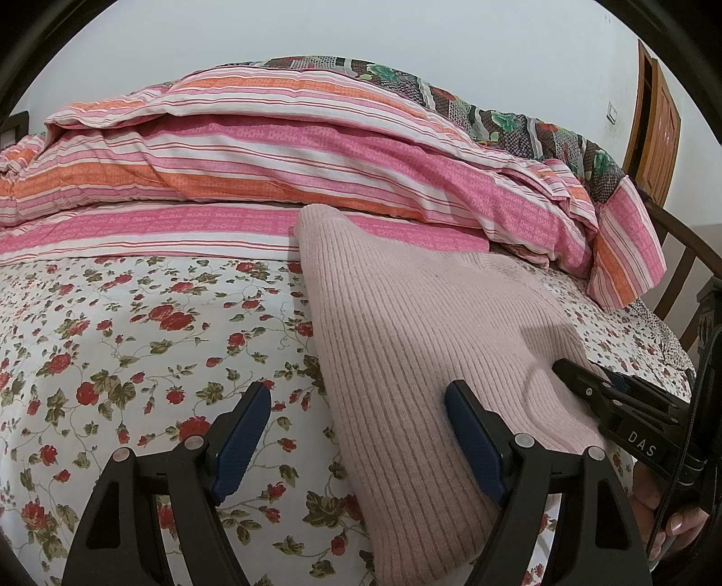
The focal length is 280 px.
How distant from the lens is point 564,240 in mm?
412

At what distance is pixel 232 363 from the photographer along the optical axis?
0.155 metres

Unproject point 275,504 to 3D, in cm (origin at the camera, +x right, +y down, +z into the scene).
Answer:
(-3.5, 8.2, 9.4)

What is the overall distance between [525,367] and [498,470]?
3.52 inches

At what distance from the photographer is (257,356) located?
16.6 cm

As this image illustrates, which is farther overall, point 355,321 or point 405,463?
point 355,321

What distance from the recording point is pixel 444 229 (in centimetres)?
38.8

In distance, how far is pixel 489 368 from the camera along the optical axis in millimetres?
126

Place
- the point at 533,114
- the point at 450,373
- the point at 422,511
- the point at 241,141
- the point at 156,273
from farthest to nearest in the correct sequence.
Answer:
the point at 533,114
the point at 241,141
the point at 156,273
the point at 450,373
the point at 422,511

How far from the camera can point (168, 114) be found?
21.9 centimetres

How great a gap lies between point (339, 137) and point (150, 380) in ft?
1.024

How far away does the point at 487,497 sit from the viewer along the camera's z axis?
7.4cm

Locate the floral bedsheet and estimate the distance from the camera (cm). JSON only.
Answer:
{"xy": [136, 325], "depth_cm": 15.4}

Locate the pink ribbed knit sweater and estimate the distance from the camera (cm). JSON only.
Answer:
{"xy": [406, 325], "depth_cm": 13.9}

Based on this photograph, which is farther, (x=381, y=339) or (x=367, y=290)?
(x=367, y=290)

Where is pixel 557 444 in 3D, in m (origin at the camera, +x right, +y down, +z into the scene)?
(0.094, 0.062, 0.094)

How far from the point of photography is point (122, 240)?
224mm

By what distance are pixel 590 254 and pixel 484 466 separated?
66.3cm

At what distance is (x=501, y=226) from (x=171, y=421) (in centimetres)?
45.9

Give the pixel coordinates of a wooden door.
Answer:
(654, 126)
